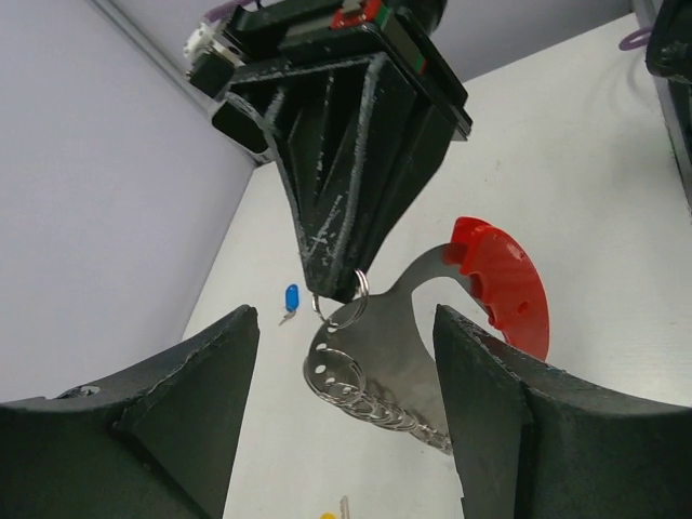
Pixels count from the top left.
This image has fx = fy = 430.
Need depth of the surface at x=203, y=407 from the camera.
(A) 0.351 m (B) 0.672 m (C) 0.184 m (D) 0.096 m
(D) 0.096 m
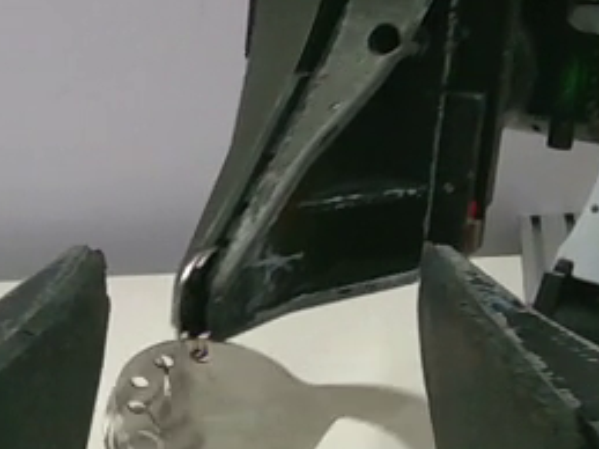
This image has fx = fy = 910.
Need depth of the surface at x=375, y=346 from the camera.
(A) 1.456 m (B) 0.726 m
(B) 0.726 m
